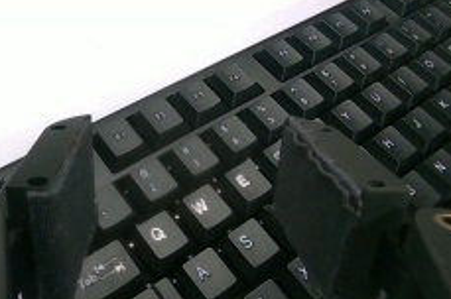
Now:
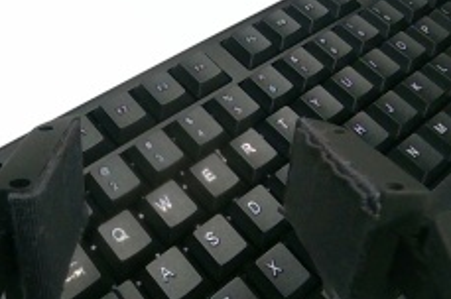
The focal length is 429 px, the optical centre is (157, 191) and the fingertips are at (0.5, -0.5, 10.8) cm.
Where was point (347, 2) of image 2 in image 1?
[376, 21]
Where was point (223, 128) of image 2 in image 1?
[257, 137]
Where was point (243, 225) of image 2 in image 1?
[274, 230]
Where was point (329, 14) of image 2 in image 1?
[359, 32]
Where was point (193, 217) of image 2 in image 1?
[228, 220]
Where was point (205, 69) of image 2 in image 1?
[239, 80]
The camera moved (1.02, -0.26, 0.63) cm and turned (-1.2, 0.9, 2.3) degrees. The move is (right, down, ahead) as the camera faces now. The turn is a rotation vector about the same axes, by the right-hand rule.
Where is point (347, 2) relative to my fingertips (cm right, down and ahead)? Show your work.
In image 1: (376, 21)
Lens distortion: small
Corrected for the turn = (376, 21) rotated by (1.2, -0.9, -2.3) degrees = (362, 3)
Shift in x = 362 - 347 = 15 px
Pixels from centre = 362 - 157 = 205 px
Depth = (focal length * move right - pixels from centre * move ahead) / shift = (429 * 1.02 - 205 * 0.63) / 15 = (437.58 - 129.15) / 15 = 308.43 / 15 = 20.6 cm
Right of the camera = (x - centre x) * depth / focal length = (347 - 157) * 20.6 / 429 = 9.1 cm
Down from the camera = (y - centre y) * depth / focal length = (2 - 191) * 20.6 / 429 = -9.1 cm
From the fingertips = (right, down, depth) - fingertips = (9.1, -9.1, 20.6) - (0.5, -0.5, 10.8) = (8.6, -8.6, 9.8) cm
Between the fingers? no
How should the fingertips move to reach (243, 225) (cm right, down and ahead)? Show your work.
In image 1: (274, 230)
Lens distortion: small
Corrected for the turn = (274, 230) rotated by (1.2, -0.9, -2.3) degrees = (268, 216)
Shift in x = 268 - 243 = 25 px
Pixels from centre = 268 - 157 = 111 px
Depth = (focal length * move right - pixels from centre * move ahead) / shift = (429 * 1.02 - 111 * 0.63) / 25 = (437.58 - 69.93) / 25 = 367.65 / 25 = 14.7 cm
Right of the camera = (x - centre x) * depth / focal length = (243 - 157) * 14.7 / 429 = 2.9 cm
Down from the camera = (y - centre y) * depth / focal length = (225 - 191) * 14.7 / 429 = 1.2 cm
From the fingertips = (right, down, depth) - fingertips = (2.9, 1.2, 14.7) - (0.5, -0.5, 10.8) = (2.4, 1.7, 3.9) cm
Between the fingers? no
